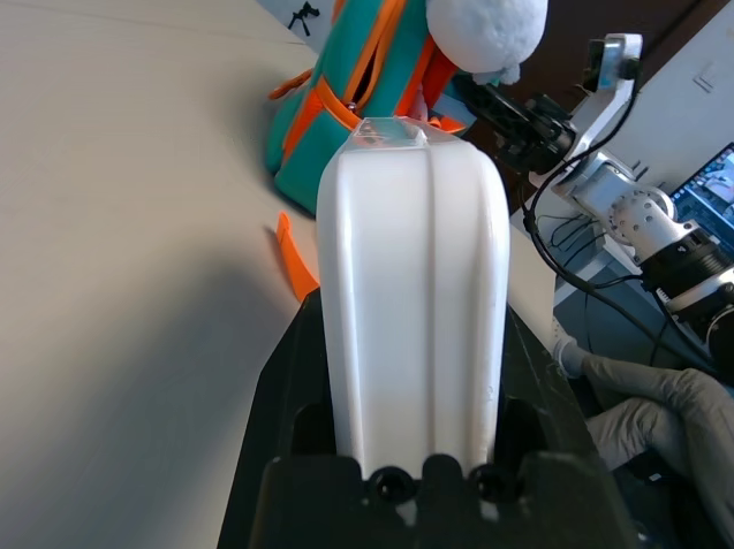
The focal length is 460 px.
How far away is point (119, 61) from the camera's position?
1.298 feet

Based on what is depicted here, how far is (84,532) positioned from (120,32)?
17.14 inches

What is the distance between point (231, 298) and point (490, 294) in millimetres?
252

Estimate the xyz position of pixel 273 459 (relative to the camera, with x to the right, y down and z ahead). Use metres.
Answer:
(-0.013, 0.026, 0.063)

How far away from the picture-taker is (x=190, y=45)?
1.658 feet

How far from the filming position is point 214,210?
1.123 ft

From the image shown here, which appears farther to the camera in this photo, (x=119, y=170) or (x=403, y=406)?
(x=119, y=170)

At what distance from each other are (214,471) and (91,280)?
4.78 inches

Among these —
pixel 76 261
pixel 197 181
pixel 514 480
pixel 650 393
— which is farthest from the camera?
pixel 650 393

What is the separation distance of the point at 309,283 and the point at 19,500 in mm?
197

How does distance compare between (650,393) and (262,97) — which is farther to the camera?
(650,393)

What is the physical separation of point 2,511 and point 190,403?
83mm

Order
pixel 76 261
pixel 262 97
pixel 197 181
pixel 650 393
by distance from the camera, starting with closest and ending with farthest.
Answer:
pixel 76 261
pixel 197 181
pixel 262 97
pixel 650 393

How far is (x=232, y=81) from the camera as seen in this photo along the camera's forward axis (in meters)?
0.509

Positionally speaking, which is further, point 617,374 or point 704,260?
point 617,374

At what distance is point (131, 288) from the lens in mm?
256

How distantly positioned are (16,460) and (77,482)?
2.4 cm

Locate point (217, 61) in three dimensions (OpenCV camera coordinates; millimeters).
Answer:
(-171, -244, 518)

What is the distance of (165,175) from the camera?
335 millimetres

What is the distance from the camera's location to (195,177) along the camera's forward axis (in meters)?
0.354

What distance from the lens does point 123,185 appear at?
0.302 metres

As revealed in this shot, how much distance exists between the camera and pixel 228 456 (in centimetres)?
22.7

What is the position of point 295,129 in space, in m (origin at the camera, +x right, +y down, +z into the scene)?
(-0.058, -0.119, 0.373)
